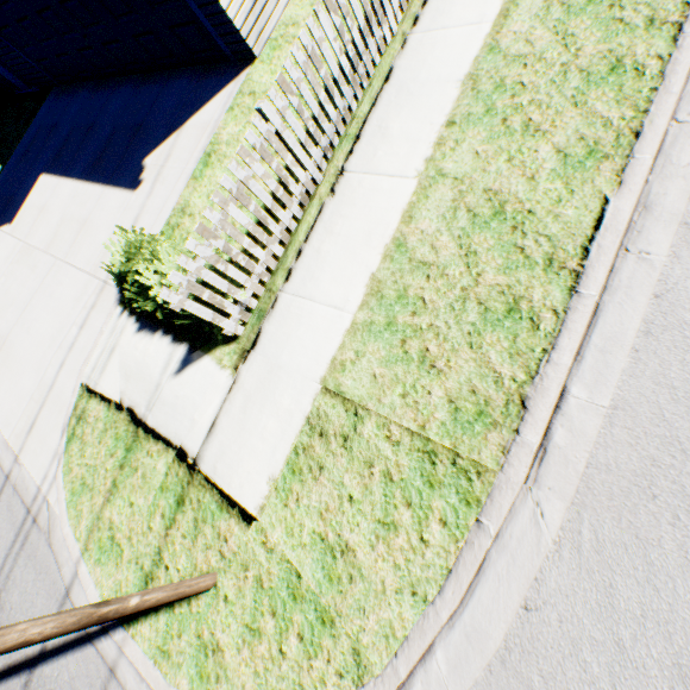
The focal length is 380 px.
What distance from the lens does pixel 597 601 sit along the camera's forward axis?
2.67 metres

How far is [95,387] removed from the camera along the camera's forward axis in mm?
5990

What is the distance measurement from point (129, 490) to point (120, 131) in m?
8.31

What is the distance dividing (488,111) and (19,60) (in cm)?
1510

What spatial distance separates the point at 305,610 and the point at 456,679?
1336 millimetres

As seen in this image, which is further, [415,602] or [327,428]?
[327,428]

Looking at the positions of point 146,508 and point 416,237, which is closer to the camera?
point 416,237

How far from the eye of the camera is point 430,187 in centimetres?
428

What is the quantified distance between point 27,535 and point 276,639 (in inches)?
185

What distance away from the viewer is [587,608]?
2682mm

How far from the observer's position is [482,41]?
182 inches

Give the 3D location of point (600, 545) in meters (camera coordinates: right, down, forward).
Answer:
(1.85, 1.45, 2.76)

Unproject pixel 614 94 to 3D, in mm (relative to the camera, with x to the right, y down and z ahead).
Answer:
(2586, -2404, 3647)

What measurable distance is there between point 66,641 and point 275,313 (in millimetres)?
4855

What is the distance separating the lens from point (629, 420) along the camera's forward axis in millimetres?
2910

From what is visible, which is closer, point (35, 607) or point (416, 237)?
point (416, 237)

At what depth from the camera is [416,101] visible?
4.80 metres

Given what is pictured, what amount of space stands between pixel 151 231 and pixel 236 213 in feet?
11.3

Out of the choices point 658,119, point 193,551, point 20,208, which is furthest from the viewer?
point 20,208

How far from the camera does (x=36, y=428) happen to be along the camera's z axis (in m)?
6.48

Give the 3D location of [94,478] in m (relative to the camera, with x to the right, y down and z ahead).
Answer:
(-3.50, 1.87, 5.32)

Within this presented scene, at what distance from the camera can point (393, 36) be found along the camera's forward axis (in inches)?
216

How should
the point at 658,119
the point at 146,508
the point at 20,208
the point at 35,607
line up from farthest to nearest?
the point at 20,208 → the point at 35,607 → the point at 146,508 → the point at 658,119
